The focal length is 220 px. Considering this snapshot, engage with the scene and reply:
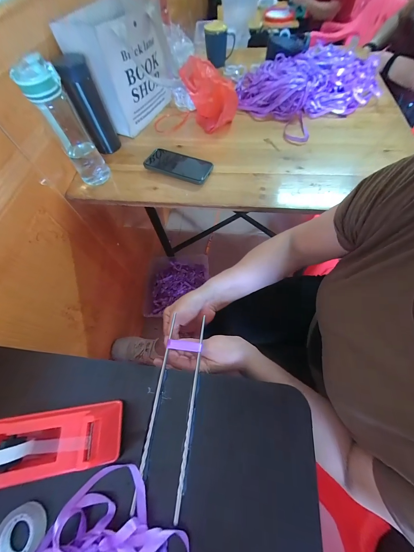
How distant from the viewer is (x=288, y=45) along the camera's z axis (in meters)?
0.711

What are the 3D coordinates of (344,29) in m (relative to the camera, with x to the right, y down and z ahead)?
(1.108, -1.989, 1.535)

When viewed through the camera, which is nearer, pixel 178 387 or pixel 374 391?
pixel 374 391

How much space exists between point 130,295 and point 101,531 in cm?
74.9

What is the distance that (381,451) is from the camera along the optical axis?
24.0 centimetres

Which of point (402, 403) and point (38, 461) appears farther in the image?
point (38, 461)

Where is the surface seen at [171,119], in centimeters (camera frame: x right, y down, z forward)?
(-11.2, -49.4, 64.0)

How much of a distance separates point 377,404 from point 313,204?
1.220 ft

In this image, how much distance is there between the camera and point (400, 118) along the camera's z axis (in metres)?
0.620

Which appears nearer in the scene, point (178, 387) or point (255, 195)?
point (178, 387)

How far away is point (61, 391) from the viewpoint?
0.369 metres

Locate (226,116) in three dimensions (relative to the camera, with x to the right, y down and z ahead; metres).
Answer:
(0.058, -0.474, 0.597)

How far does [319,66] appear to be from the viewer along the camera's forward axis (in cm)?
59.5

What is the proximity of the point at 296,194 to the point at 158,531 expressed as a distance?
55.9 cm

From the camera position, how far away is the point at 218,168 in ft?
1.714

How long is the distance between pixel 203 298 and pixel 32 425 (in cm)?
25.5

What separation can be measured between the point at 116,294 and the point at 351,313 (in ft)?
2.606

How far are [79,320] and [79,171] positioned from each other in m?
0.400

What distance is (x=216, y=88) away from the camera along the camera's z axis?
0.524 meters

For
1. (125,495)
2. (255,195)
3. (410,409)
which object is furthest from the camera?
(255,195)

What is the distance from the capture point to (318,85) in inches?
22.36

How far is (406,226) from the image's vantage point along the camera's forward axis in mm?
206

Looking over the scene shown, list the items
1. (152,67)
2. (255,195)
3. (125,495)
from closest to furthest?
(125,495)
(255,195)
(152,67)
